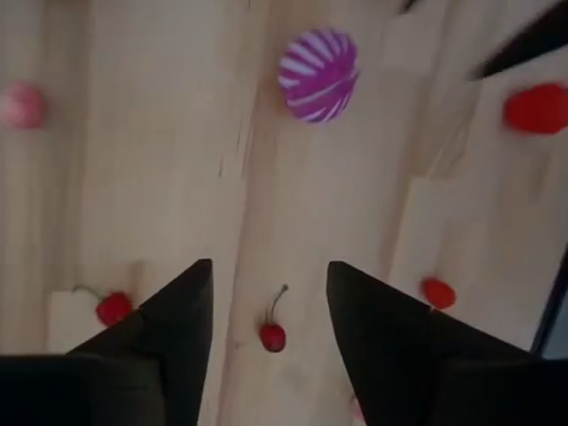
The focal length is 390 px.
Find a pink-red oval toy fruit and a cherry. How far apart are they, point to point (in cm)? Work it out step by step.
Pink-red oval toy fruit: pixel (23, 101), depth ≈ 23.6 cm
Cherry: pixel (114, 307), depth ≈ 27.8 cm
Offset across the image ≈ 14.3 cm
Depth offset = 27.8 − 23.6 = 4.2 cm
Distance = √(offset across the image² + depth offset²) = √(14.3² + 4.2²) = 14.9 cm
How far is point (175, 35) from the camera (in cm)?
25.1
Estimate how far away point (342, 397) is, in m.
0.366
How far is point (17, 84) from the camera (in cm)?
23.7
